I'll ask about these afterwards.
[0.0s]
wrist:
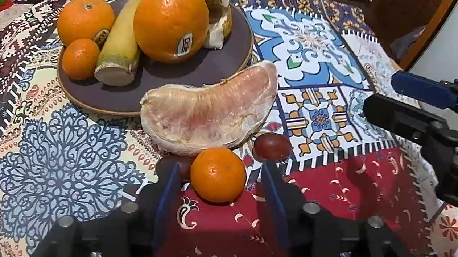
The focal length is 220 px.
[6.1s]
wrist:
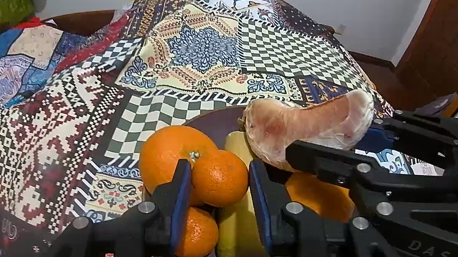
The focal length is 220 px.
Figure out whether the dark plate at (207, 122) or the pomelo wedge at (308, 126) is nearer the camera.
the pomelo wedge
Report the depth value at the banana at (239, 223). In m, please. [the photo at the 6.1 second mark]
around 0.132 metres
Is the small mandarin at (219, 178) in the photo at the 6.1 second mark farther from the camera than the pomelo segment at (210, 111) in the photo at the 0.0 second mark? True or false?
false
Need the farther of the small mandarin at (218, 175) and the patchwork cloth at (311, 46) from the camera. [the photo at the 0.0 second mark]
the patchwork cloth
